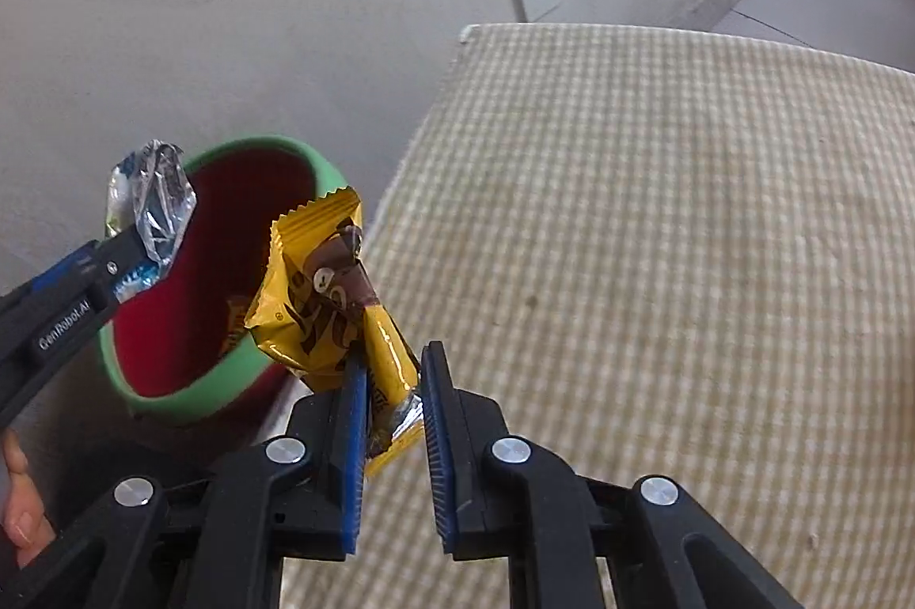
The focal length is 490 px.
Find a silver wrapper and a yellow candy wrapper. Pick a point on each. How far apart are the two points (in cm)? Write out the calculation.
Silver wrapper: at (148, 193), depth ≈ 21.0 cm
Yellow candy wrapper: at (315, 304), depth ≈ 11.6 cm
Offset in the image plane ≈ 10.3 cm
Depth offset = 21.0 - 11.6 = 9.4 cm
Straight-line distance = √(offset in the image plane² + depth offset²) = √(10.3² + 9.4²) = 13.9 cm
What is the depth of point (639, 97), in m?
0.291
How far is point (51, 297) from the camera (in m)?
0.125
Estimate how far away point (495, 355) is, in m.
0.241
